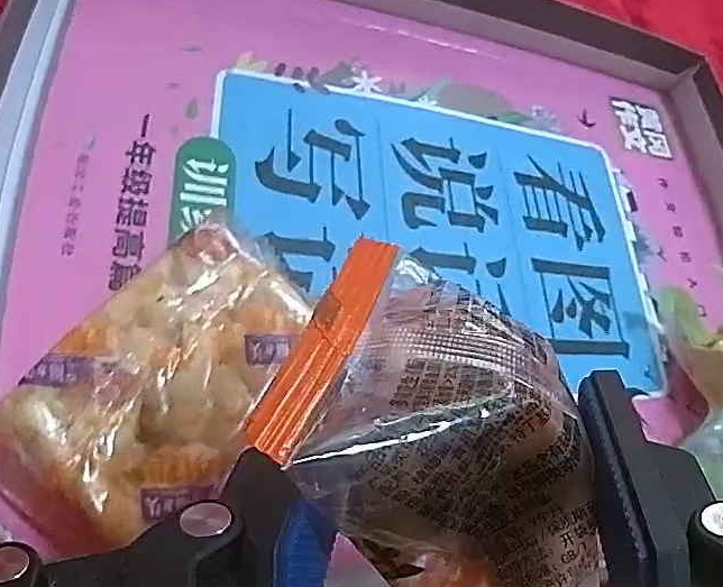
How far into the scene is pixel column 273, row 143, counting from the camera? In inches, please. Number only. 8.8
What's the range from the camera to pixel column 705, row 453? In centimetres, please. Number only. 22.1
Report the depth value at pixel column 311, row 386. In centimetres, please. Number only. 10.2
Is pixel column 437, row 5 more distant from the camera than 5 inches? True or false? True
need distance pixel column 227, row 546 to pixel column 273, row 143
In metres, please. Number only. 0.166
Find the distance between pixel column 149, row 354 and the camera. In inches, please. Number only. 6.0
